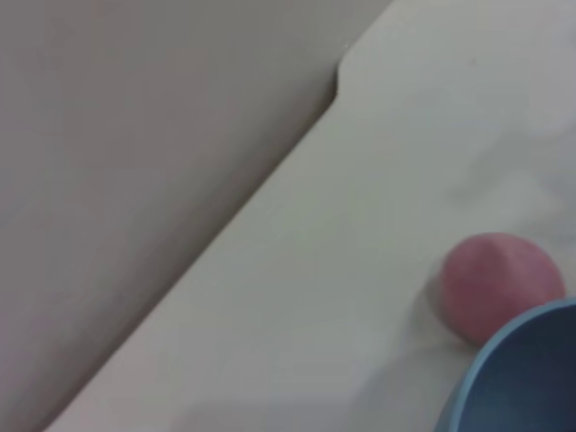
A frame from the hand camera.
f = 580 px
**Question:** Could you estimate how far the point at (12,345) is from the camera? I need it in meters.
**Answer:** 0.322 m

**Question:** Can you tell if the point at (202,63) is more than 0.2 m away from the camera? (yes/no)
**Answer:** yes

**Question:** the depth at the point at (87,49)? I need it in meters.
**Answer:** 0.284 m

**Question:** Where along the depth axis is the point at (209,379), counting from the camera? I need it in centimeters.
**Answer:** 33.1 cm

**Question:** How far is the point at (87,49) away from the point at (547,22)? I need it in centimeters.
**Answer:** 36.3 cm

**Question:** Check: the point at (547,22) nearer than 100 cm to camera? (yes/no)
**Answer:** yes

